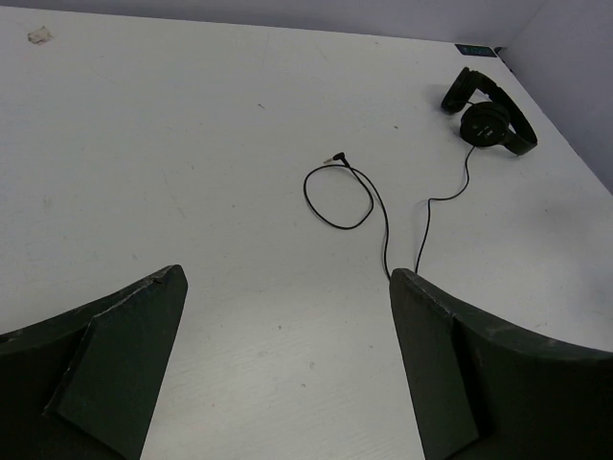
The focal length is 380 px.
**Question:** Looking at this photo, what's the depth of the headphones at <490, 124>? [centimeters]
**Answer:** The depth is 56.0 cm.

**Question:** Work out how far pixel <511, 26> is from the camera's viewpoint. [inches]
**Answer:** 31.0 in or so.

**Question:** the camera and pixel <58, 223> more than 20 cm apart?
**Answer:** Yes.

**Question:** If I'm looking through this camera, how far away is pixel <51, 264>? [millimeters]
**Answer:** 319 mm.

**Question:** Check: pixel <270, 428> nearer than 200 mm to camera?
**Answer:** No.

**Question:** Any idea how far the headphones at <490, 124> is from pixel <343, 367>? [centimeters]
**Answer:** 43.2 cm

